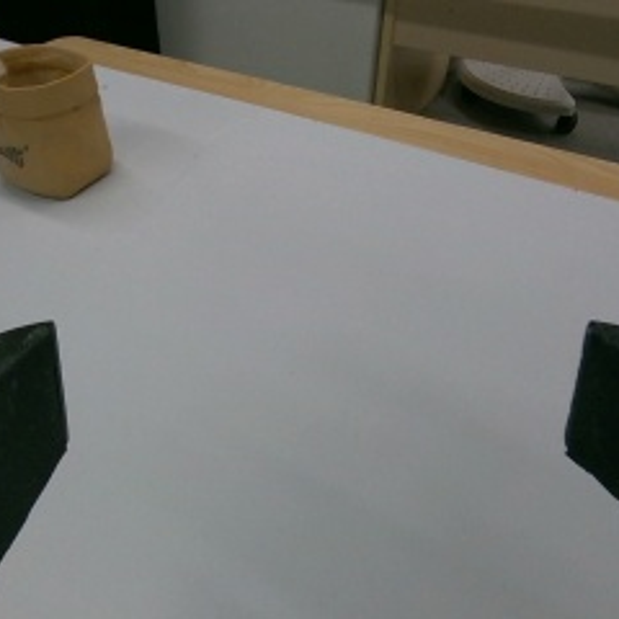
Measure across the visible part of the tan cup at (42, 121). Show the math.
Physical span ≈ 10.2 cm
Edge pixels: (25, 48), (60, 196)
Span in pixels = √((60 - 25)² + (196 - 48)²) = 152 px
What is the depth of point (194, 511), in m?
0.21
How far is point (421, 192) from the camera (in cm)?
37.3
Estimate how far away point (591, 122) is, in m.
1.72
